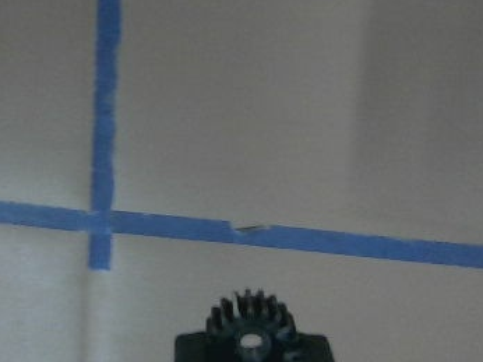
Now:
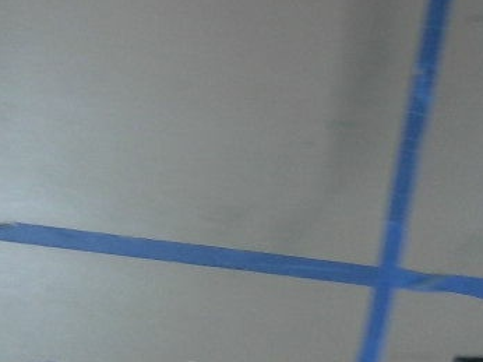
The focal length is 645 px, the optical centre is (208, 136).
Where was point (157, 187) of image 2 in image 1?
[438, 181]
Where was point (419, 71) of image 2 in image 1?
out of view
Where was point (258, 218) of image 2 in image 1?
out of view
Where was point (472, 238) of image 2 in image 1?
out of view
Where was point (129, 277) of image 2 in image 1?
[400, 284]
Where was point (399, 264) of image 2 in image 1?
out of view
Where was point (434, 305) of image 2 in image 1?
out of view
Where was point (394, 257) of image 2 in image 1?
out of view
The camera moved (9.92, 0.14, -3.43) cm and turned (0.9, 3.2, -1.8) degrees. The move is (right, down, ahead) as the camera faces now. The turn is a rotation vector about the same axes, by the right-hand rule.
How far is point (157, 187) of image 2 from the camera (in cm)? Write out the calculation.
Same point in image 1: (438, 181)
Lens distortion: small
Corrected for the turn = (438, 181) rotated by (-0.9, -3.2, 1.8) degrees = (397, 197)
Shift in x = 397 - 157 = 240 px
Pixels from centre = 397 - 208 = 189 px
Depth = (focal length * move right - pixels from centre * move ahead) / shift = (645 * 9.92 - 189 * (-3.43)) / 240 = (6398.4 - (-648.27)) / 240 = 7046.67 / 240 = 29.4 cm
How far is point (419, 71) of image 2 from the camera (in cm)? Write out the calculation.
Same point in image 1: out of view, so can't triangulate
Estimated depth ≈ 27.8 cm
